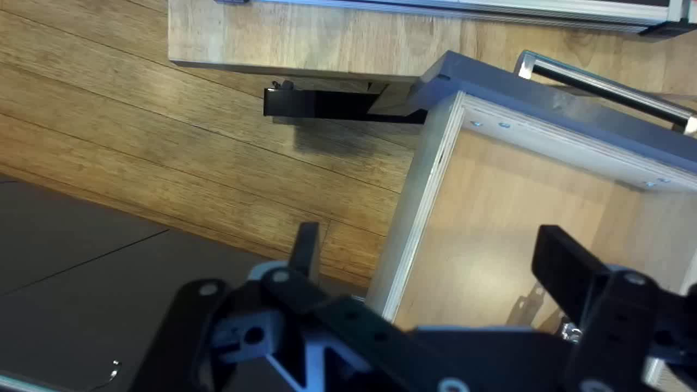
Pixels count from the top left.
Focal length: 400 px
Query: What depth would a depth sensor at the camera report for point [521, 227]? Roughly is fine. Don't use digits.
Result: four hundred forty-seven millimetres
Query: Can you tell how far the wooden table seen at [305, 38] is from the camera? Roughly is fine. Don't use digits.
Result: four hundred thirty-five millimetres
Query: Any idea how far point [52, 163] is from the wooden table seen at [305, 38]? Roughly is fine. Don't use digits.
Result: one thousand one hundred thirty-six millimetres
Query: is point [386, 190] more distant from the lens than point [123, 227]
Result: yes
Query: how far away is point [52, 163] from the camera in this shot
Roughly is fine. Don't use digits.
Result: one thousand one hundred ninety-four millimetres
